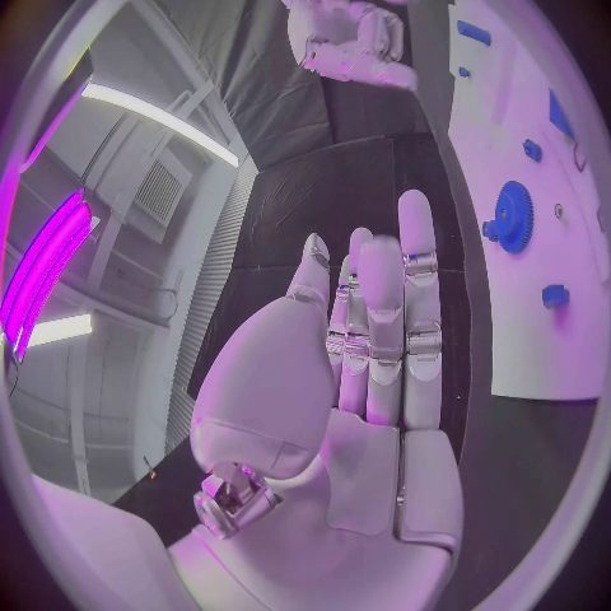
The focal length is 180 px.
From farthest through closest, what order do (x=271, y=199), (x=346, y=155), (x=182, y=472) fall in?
1. (x=271, y=199)
2. (x=346, y=155)
3. (x=182, y=472)

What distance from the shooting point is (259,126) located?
0.94 metres

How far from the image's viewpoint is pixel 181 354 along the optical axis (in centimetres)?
115.6

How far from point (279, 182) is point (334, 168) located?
0.39 m

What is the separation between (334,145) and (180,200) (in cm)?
174.8

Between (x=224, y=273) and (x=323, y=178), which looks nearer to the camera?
(x=323, y=178)

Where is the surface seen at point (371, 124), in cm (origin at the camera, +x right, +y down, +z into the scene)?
(39.1, -92.3, 80.9)

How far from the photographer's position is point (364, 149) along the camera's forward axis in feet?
2.79

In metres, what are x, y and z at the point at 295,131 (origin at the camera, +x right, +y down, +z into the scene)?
(-0.089, -0.959, 0.944)

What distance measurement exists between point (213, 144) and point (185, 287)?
3.616ft

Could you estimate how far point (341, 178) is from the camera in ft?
2.83

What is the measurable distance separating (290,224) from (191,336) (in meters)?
1.00

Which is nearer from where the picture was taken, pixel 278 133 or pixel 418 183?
pixel 418 183

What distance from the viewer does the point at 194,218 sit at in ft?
4.83

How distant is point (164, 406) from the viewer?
1093 millimetres

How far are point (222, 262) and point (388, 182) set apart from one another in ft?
3.82

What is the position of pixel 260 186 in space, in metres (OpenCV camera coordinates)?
(-0.369, -0.732, 1.156)

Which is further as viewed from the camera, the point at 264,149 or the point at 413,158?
the point at 264,149

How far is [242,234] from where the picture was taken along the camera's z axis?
3.610 feet

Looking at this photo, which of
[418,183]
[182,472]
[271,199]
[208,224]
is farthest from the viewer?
[208,224]

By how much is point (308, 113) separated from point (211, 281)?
45.61 inches

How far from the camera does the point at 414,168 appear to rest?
26.87 inches

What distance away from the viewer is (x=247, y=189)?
1280 mm
